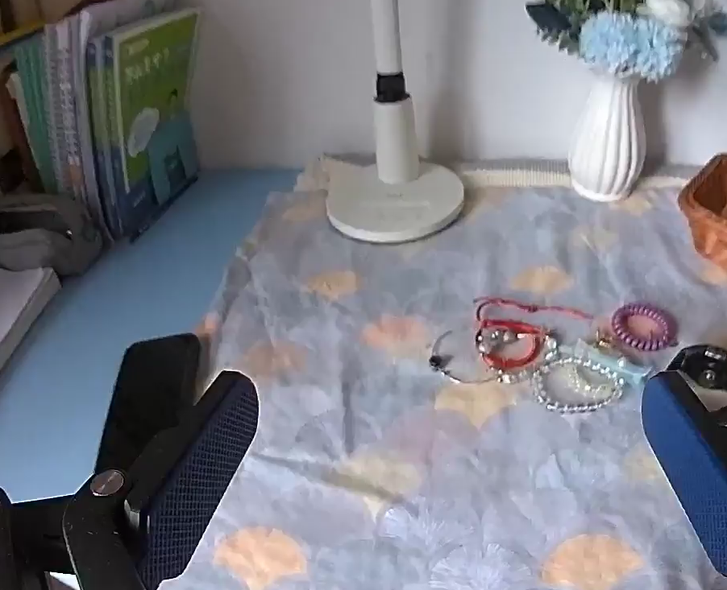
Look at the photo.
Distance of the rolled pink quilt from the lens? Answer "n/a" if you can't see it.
n/a

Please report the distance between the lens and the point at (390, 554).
10.6 inches

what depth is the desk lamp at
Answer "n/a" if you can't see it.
22.7 inches

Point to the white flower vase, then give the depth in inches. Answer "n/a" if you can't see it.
(608, 136), 18.4 inches

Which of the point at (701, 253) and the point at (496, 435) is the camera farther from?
The point at (701, 253)

